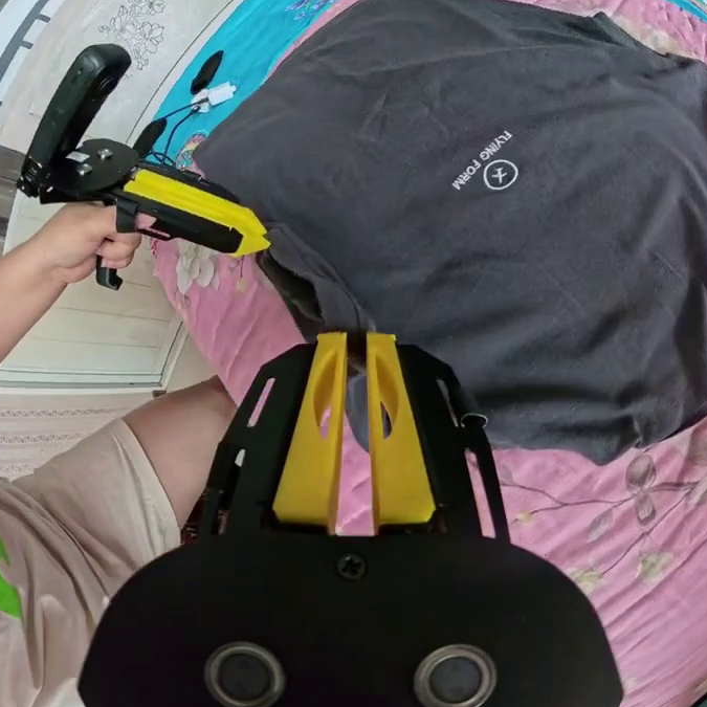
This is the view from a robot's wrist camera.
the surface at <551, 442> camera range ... 0.161 meters
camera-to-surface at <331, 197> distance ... 0.245 meters
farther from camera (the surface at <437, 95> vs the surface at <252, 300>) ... the surface at <252, 300>
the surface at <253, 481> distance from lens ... 0.065 meters
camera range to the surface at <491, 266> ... 0.186 meters
